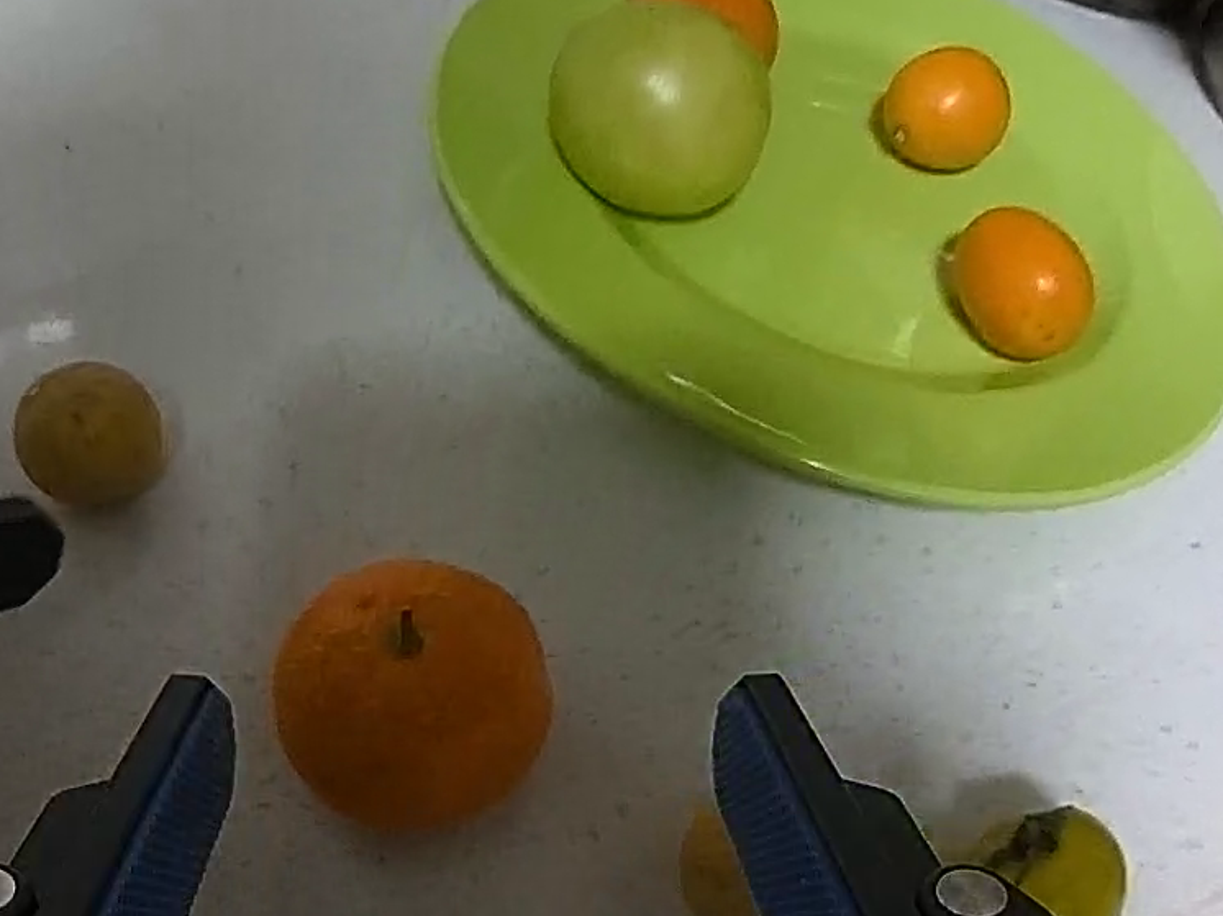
**Question:** Would the orange at (409,687) be right of centre in a horizontally flipped copy of this image?
**Answer:** Yes

**Question:** If I pad the canvas so the orange at (409,687) ends up centred, which side needs the extra padding, right or left?
**Answer:** Left

